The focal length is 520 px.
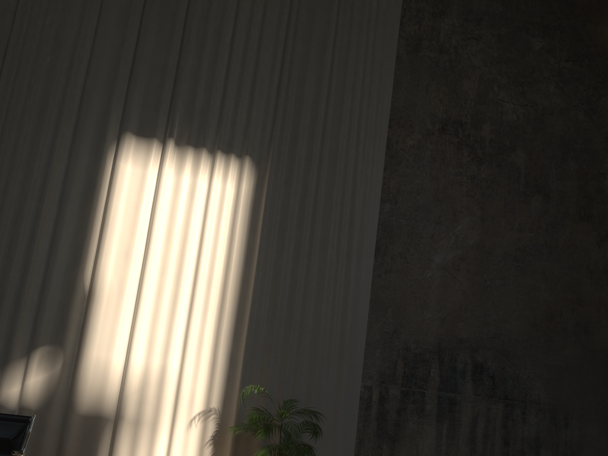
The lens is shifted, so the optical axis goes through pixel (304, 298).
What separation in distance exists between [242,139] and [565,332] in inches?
216

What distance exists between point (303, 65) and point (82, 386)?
17.2 feet

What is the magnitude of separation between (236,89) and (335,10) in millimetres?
1974

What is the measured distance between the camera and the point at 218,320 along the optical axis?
265 inches

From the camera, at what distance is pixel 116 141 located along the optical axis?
6858mm

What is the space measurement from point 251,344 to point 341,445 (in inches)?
69.3

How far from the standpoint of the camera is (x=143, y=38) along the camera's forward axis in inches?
276

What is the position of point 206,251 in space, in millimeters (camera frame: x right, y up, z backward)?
(-1265, 614, -6801)

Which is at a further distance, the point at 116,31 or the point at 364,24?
the point at 364,24

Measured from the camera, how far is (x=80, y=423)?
627 centimetres

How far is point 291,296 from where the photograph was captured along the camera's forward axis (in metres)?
6.92

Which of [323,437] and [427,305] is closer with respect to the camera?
[323,437]

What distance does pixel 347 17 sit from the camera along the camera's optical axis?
764cm

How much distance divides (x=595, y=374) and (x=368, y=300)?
3.69 metres

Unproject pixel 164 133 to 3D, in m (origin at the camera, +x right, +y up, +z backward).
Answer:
(-1.86, 2.20, -6.97)

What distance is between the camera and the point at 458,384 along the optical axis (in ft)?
24.2

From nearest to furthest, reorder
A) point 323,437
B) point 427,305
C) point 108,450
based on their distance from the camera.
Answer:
point 108,450 → point 323,437 → point 427,305

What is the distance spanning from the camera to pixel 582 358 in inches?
306

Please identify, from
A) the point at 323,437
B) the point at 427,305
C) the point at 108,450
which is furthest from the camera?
the point at 427,305

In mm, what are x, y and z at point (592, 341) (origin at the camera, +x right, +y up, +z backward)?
(4322, -647, -7823)

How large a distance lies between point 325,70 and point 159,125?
247 cm

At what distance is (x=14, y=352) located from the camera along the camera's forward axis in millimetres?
6219

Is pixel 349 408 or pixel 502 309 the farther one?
pixel 502 309
